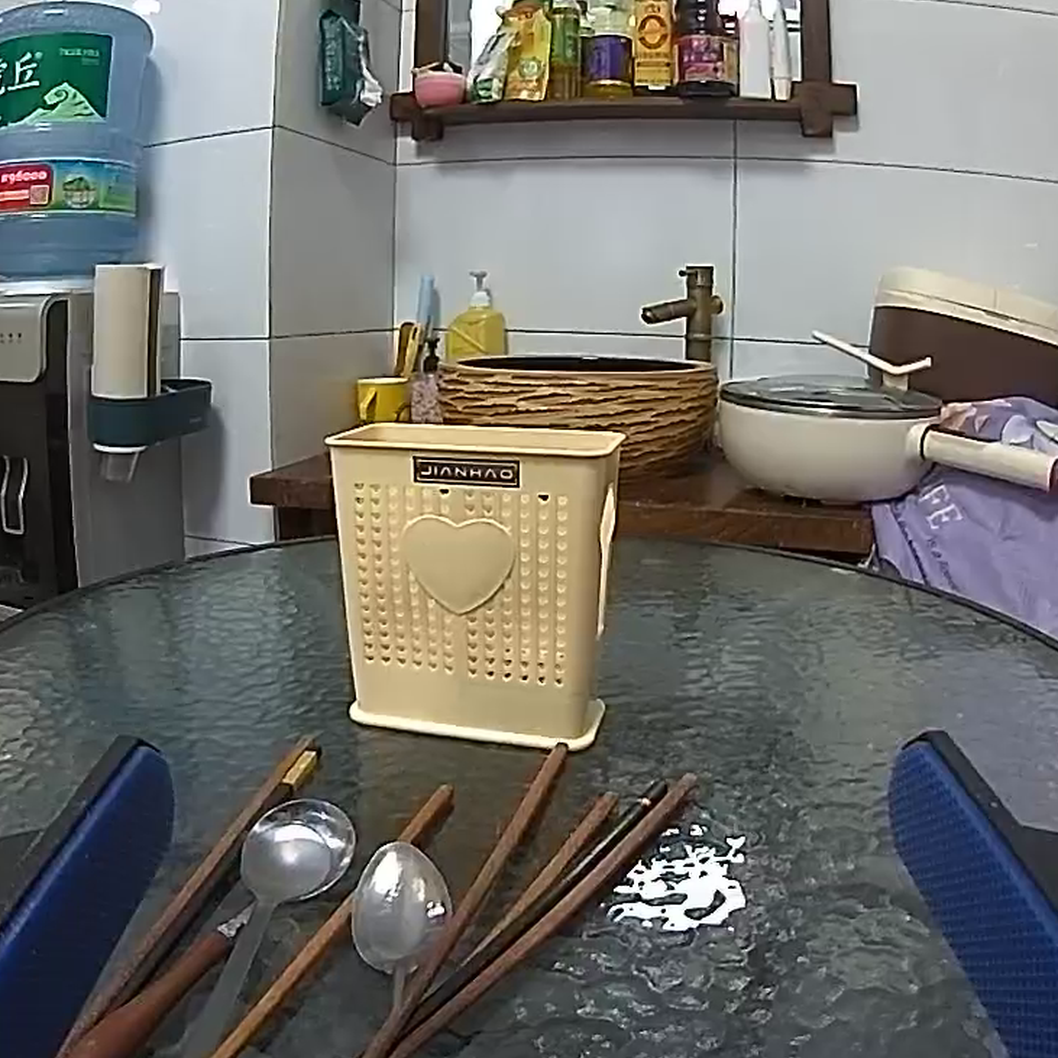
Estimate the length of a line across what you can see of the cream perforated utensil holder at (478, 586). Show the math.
Real size ≈ 13.3 cm
Edge pixels: (344, 573), (604, 592)
Apparent size = √((604 − 344)² + (592 − 573)²) = 261 px
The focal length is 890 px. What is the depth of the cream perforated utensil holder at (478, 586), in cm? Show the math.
Depth = focal length × real size / apparent size = 890 × 13.3 / 261 = 45.4 cm
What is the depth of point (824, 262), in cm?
134.6
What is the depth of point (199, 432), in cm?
121.2
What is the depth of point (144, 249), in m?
1.23
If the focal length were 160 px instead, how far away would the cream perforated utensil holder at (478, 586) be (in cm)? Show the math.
Depth = focal length × real size / apparent size = 160 × 13.3 / 261 = 8.2 cm
